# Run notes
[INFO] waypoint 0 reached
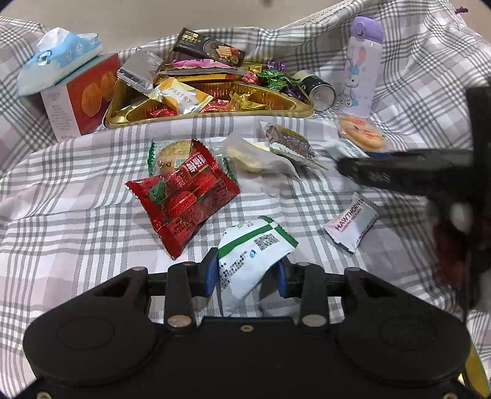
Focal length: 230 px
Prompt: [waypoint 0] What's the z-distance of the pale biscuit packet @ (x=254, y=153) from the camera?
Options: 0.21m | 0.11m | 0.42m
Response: 0.21m

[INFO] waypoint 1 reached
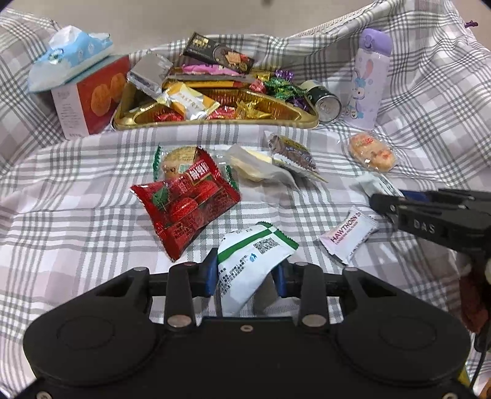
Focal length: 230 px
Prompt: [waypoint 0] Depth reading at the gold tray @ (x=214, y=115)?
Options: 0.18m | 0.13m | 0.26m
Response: 0.26m

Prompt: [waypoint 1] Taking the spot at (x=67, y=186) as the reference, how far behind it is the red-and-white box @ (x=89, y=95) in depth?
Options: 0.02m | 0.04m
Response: 0.04m

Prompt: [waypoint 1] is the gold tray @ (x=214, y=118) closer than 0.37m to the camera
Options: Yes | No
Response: Yes

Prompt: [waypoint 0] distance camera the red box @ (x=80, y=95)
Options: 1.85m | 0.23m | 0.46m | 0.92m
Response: 0.23m

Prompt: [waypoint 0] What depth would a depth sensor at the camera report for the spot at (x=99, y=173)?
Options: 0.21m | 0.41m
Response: 0.21m

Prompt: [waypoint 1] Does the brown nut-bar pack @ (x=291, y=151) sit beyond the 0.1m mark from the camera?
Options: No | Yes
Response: Yes

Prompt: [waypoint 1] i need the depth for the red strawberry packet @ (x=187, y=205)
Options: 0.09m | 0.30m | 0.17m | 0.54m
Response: 0.17m

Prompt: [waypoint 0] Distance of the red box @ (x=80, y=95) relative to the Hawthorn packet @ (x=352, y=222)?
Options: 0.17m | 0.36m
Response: 0.36m

